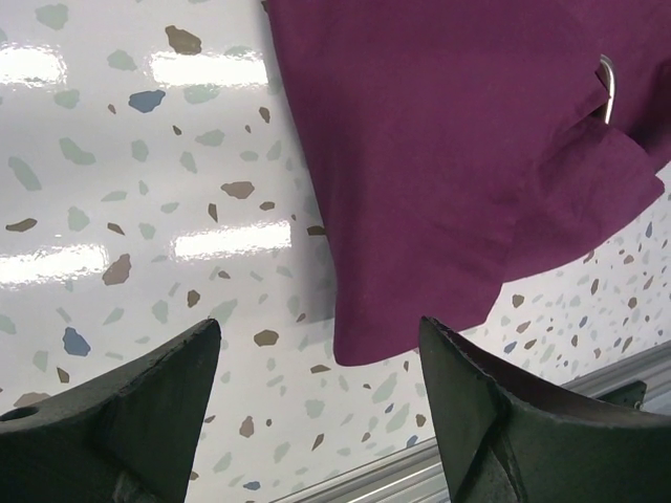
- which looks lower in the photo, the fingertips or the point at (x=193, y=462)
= the point at (x=193, y=462)
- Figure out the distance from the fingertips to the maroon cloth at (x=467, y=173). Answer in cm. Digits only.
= 19.6
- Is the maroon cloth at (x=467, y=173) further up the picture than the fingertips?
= yes
